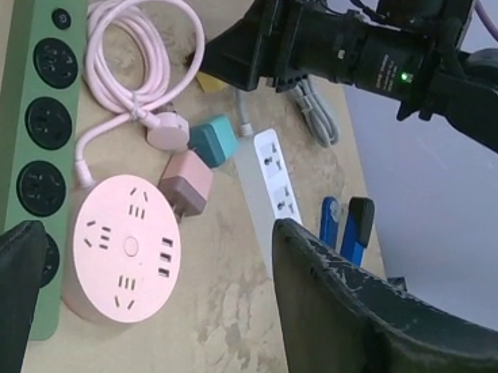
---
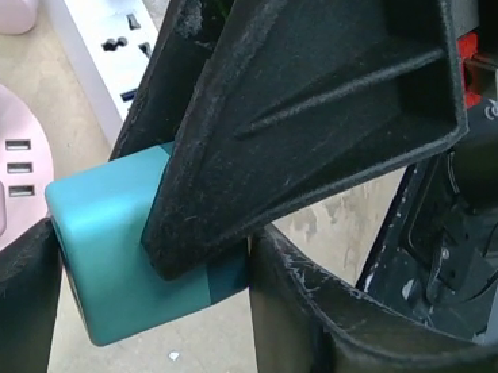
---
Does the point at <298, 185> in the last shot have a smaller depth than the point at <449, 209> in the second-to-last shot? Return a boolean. True
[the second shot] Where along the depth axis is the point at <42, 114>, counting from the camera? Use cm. 29.5 cm.
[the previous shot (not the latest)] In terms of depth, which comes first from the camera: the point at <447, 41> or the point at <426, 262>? The point at <447, 41>.
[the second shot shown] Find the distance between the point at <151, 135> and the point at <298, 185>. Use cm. 4.4 cm.
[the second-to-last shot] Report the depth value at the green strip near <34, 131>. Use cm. 32.6 cm.
